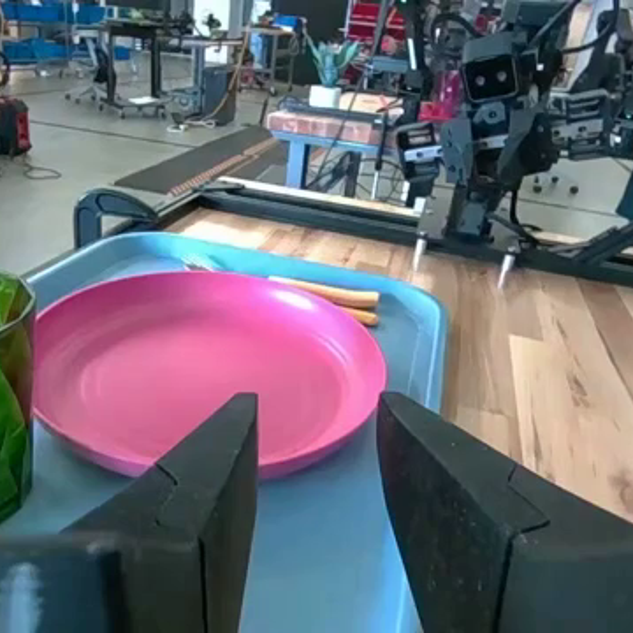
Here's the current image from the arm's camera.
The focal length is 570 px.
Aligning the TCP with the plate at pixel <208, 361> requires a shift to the left.
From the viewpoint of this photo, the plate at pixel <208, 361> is 43.3 centimetres away.
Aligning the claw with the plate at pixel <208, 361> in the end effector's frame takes 6.0 centimetres to the left and 12.1 centimetres down.
